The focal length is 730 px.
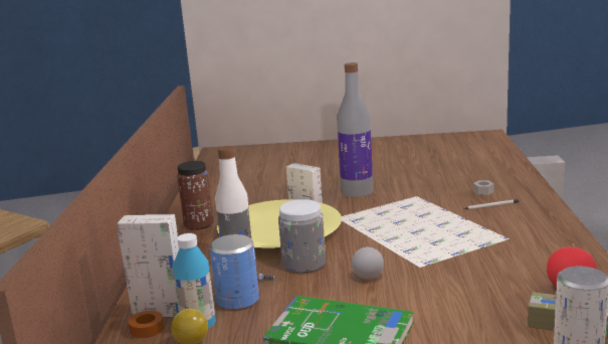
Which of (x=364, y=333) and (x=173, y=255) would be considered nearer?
(x=364, y=333)

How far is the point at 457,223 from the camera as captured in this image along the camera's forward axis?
150.5 centimetres

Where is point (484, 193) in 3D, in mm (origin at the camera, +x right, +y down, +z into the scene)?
(404, 49, 1647)

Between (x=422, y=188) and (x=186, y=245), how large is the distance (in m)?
0.747

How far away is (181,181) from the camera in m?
1.535

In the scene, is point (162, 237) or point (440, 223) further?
point (440, 223)

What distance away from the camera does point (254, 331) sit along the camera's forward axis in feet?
3.780

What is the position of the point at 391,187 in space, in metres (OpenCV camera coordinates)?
(0.207, 0.037, 1.736)

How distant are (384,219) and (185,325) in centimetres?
58.9

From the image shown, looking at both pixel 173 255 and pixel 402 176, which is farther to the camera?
pixel 402 176

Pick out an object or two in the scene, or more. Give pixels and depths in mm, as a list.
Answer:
- can (581, 315): 986 mm
- jar (301, 236): 1307 mm
- book (341, 331): 1099 mm

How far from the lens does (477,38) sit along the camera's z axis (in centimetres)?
205.4

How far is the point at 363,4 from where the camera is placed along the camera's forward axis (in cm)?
203.2

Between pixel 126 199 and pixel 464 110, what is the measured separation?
1064mm

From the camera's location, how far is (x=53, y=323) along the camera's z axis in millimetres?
1080

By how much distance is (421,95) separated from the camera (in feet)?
6.916

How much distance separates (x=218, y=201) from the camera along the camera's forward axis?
1332mm

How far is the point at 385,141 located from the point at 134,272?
3.526 ft
